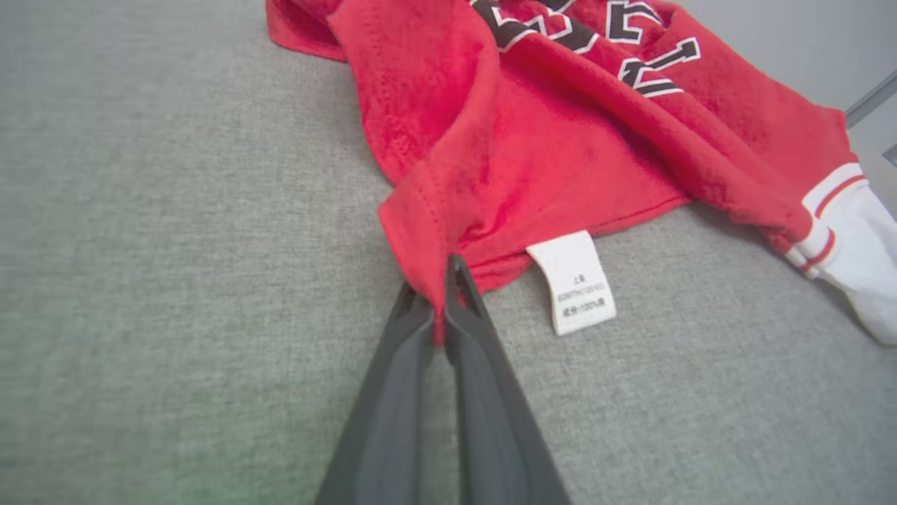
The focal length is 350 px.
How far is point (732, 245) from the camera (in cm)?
15.5
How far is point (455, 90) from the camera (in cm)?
14.8
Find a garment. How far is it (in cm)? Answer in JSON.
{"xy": [568, 114], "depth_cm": 17.8}
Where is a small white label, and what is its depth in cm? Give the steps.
Location: (584, 307)
Edge pixels: (557, 237), (588, 326)
Span in the image = √((588 − 557)² + (326 − 237)²) = 94 px
Real span ≈ 3.2 cm
Distance = focal length × real span / span in the image = 350 × 3.2 / 94 = 11.9 cm
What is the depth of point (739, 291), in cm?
14.0
